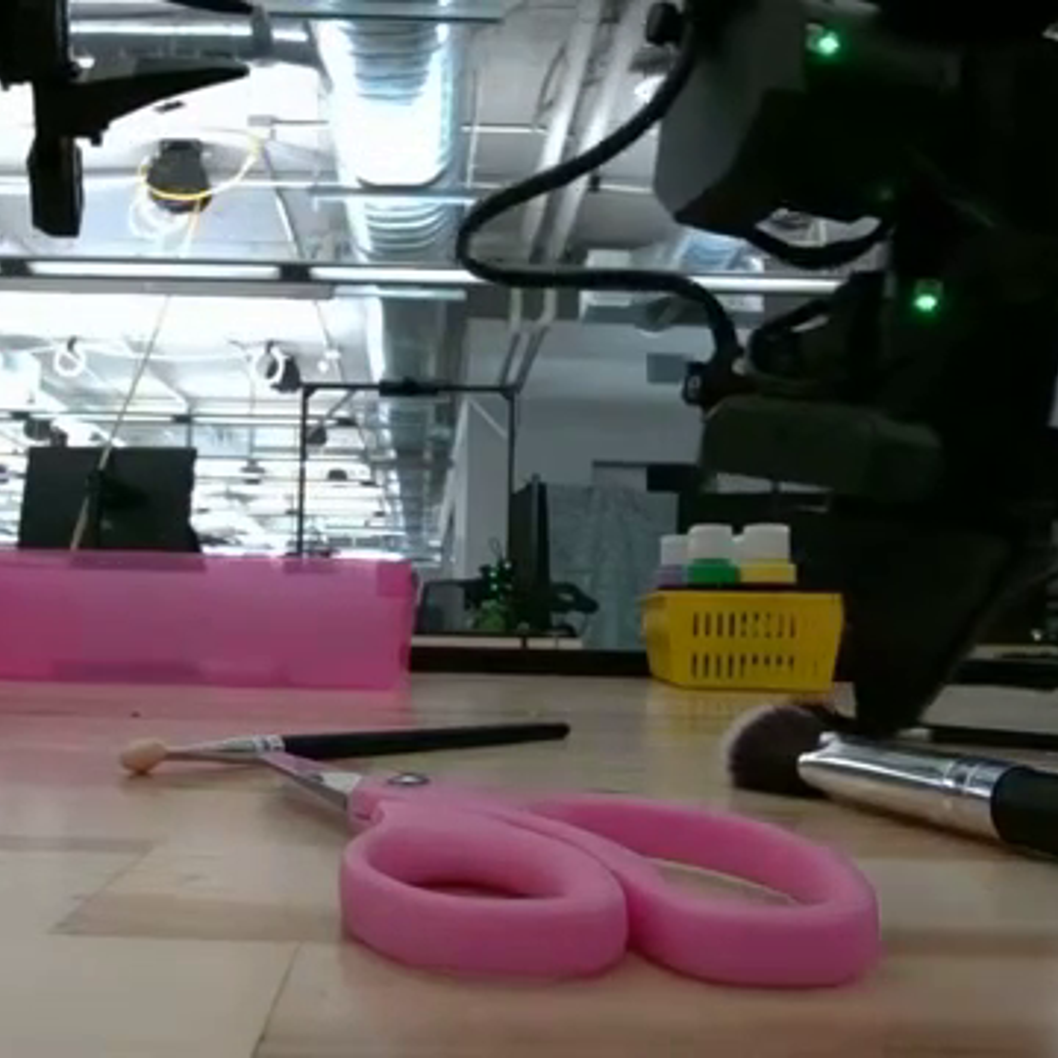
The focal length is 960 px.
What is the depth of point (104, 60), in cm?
43.7
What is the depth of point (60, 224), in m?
0.444
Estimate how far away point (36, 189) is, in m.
0.433
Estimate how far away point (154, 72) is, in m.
0.424
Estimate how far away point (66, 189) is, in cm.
43.4
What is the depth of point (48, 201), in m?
0.436
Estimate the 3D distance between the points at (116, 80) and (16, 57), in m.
0.040
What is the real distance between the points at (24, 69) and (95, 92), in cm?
3.0
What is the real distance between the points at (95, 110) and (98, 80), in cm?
1.2
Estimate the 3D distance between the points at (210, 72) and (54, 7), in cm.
6.8
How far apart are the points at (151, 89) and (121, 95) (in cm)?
1.4
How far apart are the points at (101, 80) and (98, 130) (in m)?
0.021
